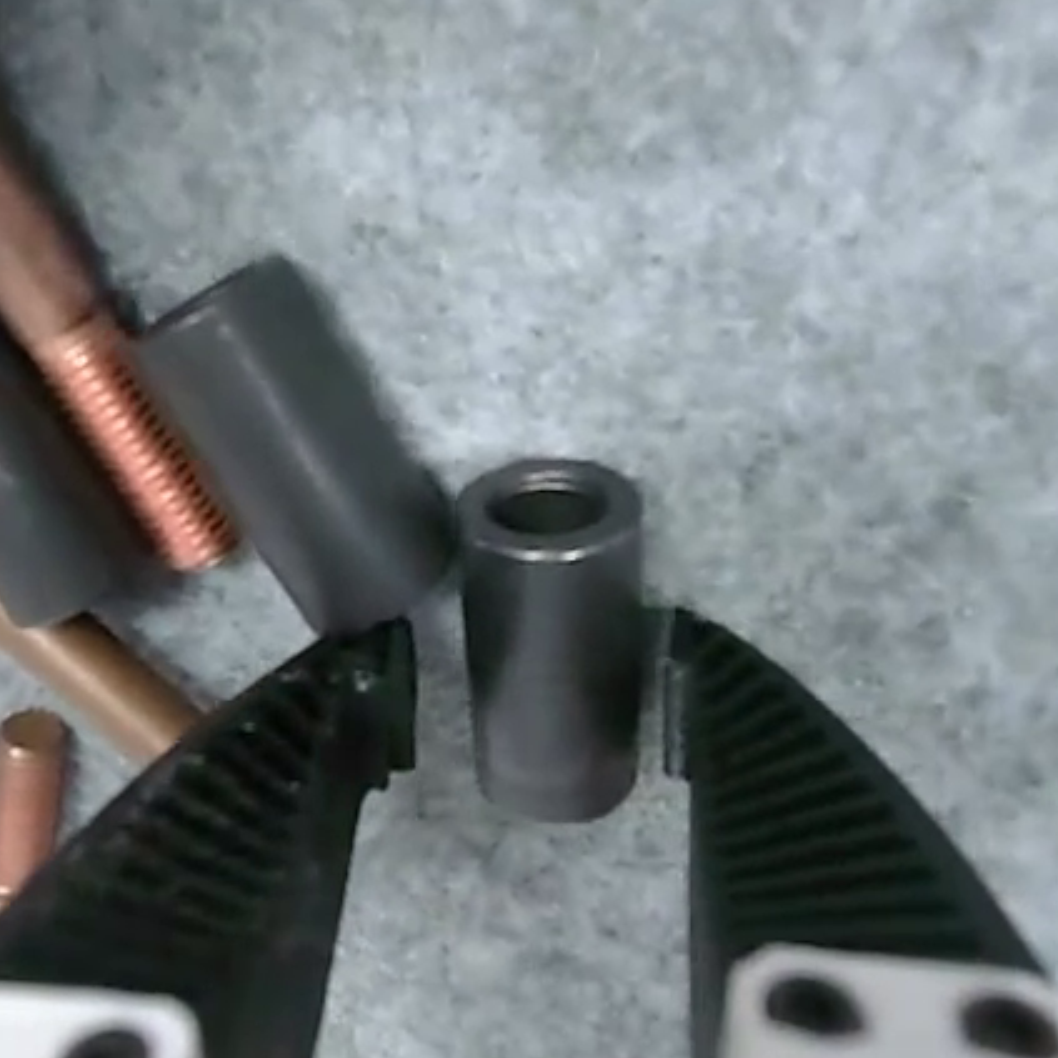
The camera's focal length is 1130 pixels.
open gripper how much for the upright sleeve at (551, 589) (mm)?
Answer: roughly 20 millimetres
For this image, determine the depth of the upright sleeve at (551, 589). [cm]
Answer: roughly 11.1 centimetres
